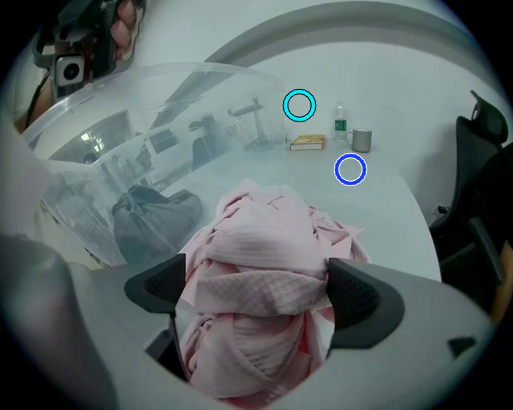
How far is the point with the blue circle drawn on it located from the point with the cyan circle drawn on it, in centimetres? 56.9 centimeters
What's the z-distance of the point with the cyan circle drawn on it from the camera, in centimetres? 59.7 centimeters
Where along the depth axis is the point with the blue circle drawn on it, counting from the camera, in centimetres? 30.9 centimeters
